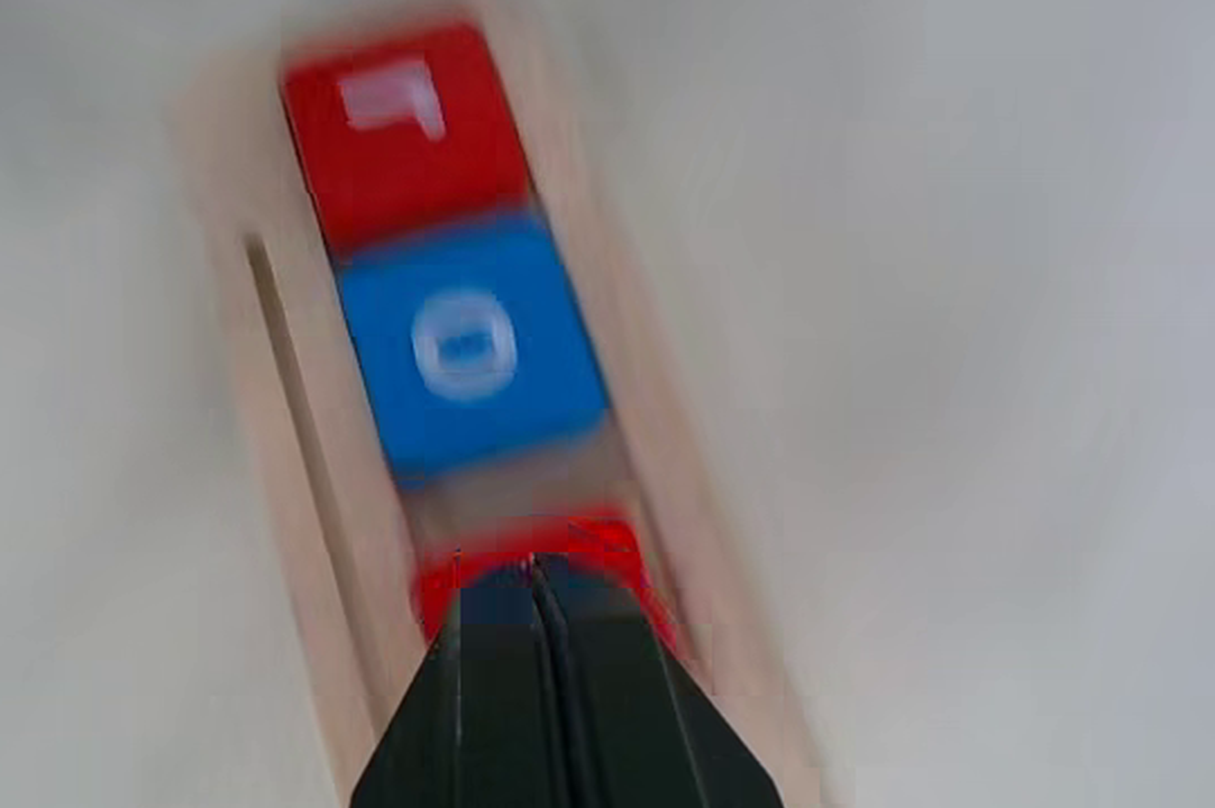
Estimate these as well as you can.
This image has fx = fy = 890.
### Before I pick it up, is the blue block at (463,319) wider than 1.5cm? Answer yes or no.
yes

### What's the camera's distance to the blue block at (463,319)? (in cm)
13.1

